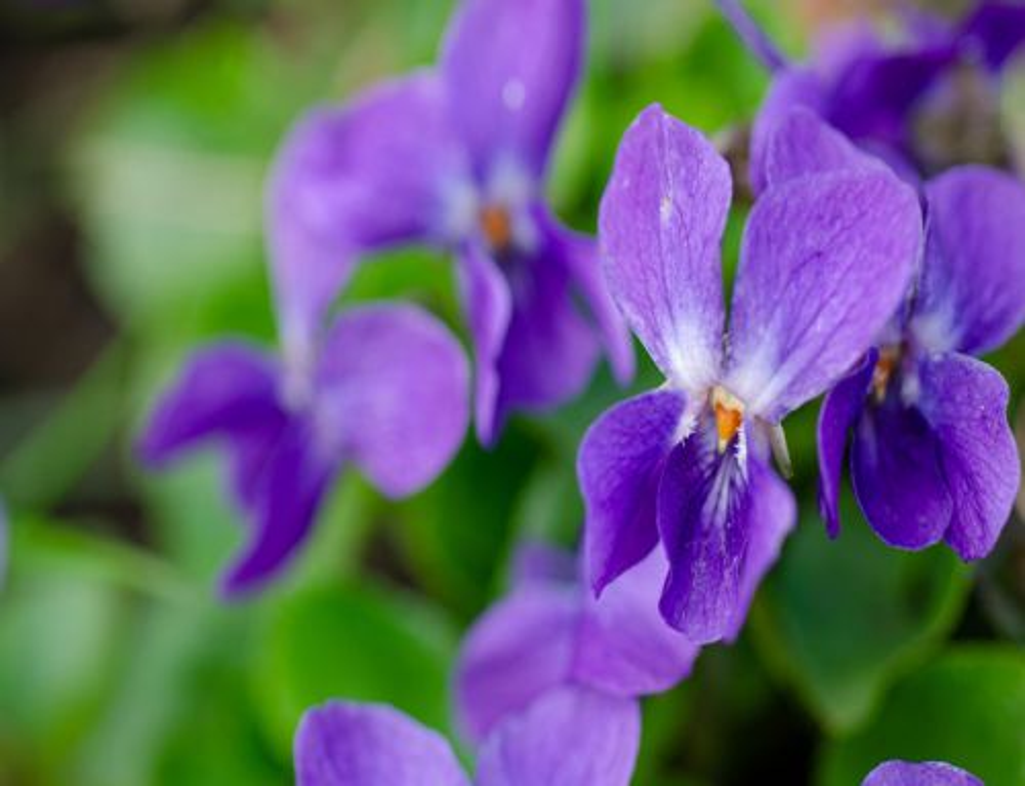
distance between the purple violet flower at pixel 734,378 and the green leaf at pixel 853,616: 3.3 centimeters.
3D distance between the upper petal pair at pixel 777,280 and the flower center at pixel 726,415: 0.7 centimeters.
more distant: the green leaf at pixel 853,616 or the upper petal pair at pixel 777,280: The green leaf.
